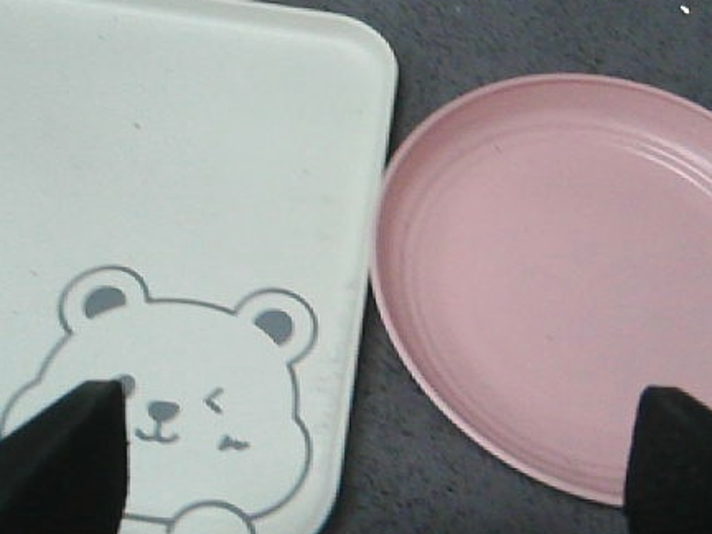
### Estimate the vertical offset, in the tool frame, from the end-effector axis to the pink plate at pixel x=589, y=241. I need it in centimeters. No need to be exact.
Down 6 centimeters.

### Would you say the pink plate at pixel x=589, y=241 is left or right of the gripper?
Right.

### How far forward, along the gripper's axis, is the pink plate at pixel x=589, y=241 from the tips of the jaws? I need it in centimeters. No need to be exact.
24 centimeters.

